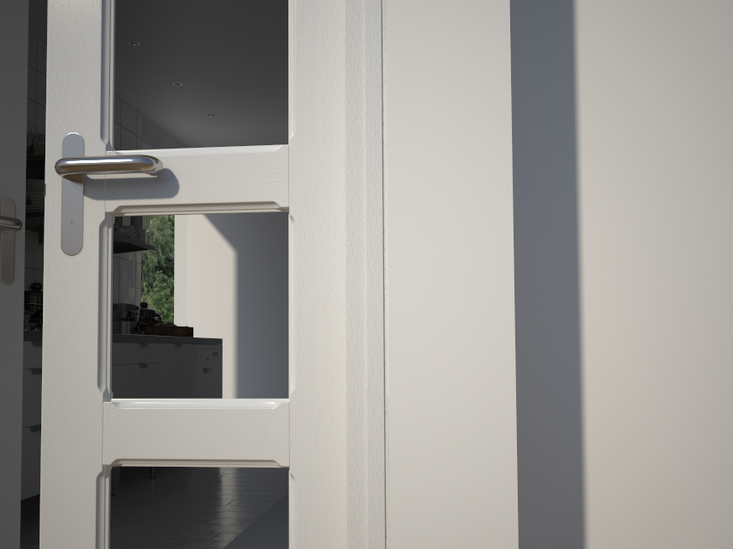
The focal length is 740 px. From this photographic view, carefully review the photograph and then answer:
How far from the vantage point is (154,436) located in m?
1.27

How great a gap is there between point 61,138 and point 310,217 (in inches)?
18.7

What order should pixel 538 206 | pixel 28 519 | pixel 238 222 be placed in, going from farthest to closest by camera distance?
pixel 238 222
pixel 28 519
pixel 538 206

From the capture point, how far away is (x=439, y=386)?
1169 millimetres

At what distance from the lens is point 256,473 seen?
447 centimetres

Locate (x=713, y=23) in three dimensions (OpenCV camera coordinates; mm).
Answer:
(636, -459, 1377)

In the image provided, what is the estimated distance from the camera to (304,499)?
4.04ft

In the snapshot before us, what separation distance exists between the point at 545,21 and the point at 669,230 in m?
0.45

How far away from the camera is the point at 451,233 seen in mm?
1189

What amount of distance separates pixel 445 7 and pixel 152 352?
11.4ft

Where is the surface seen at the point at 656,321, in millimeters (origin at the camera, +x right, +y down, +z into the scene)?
(526, 86, 1336)

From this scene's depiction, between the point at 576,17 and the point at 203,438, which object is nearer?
the point at 203,438

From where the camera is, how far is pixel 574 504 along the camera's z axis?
4.34 feet

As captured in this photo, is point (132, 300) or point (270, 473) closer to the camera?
point (270, 473)

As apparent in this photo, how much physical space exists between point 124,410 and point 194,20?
11.2 ft

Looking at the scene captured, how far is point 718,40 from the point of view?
1373mm

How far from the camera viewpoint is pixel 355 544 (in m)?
1.16

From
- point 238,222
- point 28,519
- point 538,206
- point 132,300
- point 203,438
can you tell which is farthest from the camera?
point 238,222

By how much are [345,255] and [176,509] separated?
8.64ft

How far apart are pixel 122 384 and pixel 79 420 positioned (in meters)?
2.75

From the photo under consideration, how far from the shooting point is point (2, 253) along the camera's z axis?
1.88 metres

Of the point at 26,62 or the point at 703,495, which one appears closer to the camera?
the point at 703,495

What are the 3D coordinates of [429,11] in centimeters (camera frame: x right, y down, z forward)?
(10, -43, 123)
